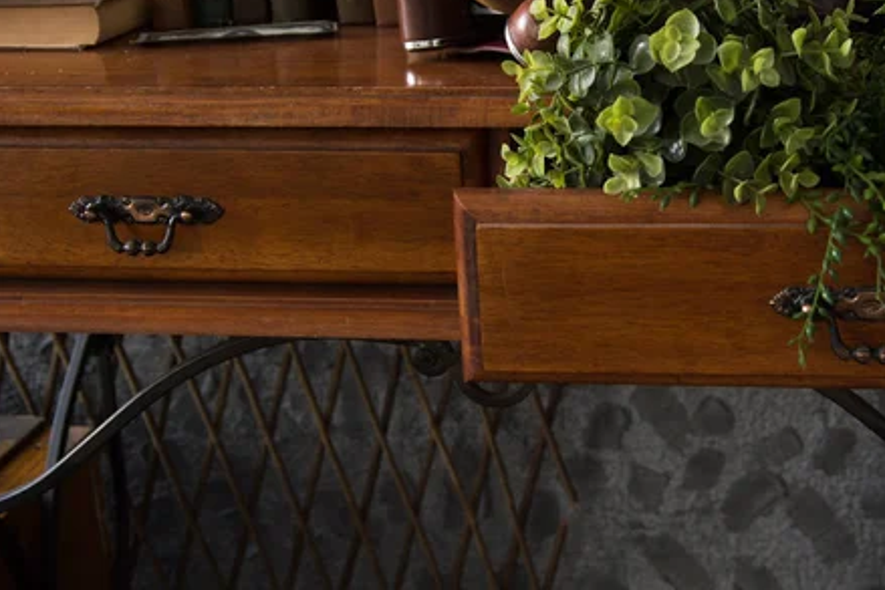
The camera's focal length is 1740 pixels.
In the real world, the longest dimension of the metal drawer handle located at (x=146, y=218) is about 10.0 centimetres.
